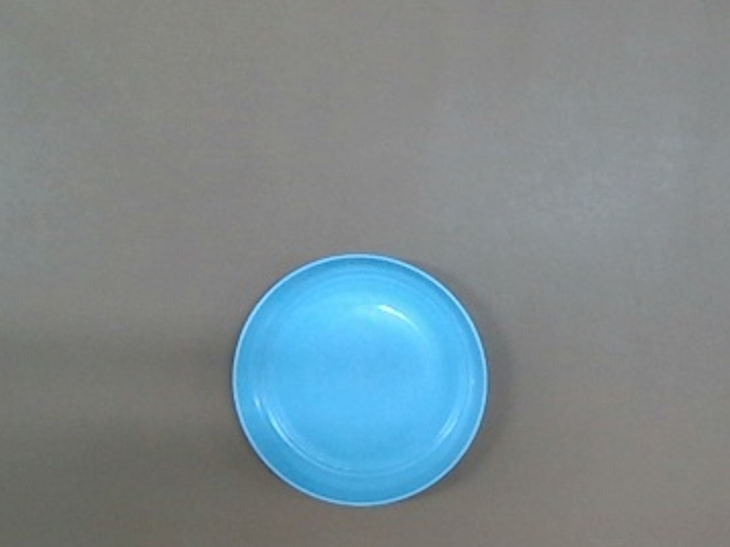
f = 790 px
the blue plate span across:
20.0 centimetres
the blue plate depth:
63.1 centimetres
